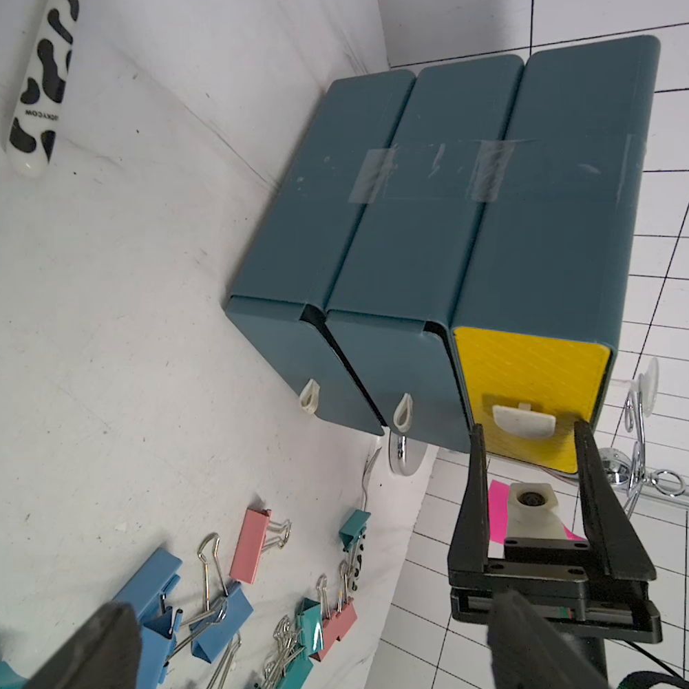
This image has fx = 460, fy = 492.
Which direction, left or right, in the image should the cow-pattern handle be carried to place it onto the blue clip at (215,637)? Right
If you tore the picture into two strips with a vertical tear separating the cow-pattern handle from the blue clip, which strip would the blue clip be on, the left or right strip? Right
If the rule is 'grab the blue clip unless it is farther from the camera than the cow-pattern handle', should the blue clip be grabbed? No
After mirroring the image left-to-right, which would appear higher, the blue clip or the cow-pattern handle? The cow-pattern handle
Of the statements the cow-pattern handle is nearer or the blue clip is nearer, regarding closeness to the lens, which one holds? The cow-pattern handle is nearer
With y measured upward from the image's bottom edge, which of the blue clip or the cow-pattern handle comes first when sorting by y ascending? The blue clip
